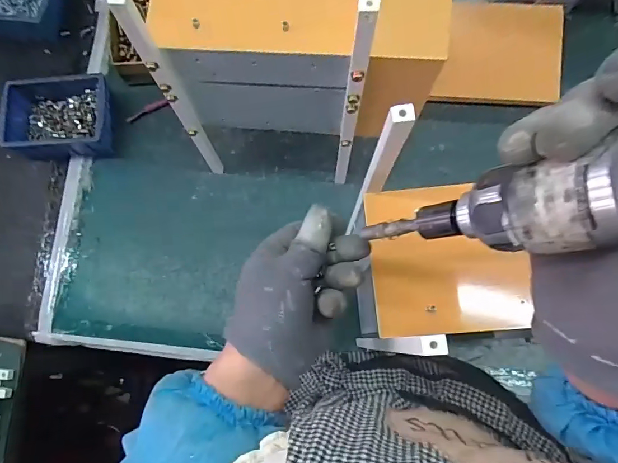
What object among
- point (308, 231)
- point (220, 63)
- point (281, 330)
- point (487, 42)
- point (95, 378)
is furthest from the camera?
point (95, 378)

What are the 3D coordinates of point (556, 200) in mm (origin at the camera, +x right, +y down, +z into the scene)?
(89, -10, 164)

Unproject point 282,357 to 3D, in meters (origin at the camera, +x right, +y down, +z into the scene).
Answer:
(-0.019, 0.085, 0.267)

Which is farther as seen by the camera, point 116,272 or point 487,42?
point 487,42

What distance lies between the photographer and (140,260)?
20.40 inches

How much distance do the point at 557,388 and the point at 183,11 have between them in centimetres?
35.8

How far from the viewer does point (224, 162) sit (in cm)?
55.2

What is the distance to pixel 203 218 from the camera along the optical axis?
537 millimetres

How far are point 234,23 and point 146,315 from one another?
0.35 meters

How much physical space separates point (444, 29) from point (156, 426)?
0.34 metres

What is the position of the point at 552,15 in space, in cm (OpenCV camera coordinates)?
(29.7, -26.5, 58.4)

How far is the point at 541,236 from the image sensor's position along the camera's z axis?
0.17 metres

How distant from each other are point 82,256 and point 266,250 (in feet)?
1.15

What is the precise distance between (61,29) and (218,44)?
1.463 feet

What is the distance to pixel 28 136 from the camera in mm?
565

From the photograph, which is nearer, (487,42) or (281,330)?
(281,330)

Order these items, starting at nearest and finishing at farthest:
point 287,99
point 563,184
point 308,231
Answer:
point 563,184 → point 308,231 → point 287,99

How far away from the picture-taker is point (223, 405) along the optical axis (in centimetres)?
25.6

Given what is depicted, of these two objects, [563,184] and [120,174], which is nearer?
[563,184]

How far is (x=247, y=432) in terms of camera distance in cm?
25.0

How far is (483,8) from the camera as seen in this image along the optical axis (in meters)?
0.60

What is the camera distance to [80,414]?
2.962 feet

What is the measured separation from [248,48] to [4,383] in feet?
1.68
